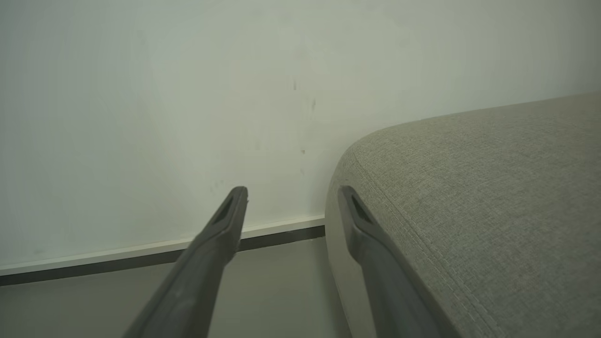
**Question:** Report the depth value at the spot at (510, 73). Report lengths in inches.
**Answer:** 16.6

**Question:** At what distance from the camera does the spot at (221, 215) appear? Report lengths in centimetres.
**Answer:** 9.2

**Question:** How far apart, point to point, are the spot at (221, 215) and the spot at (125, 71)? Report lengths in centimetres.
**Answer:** 41.2

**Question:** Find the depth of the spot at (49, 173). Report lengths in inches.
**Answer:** 16.5

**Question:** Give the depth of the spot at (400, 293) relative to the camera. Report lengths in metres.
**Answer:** 0.061

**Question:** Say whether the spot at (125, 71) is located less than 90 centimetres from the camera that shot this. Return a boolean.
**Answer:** true

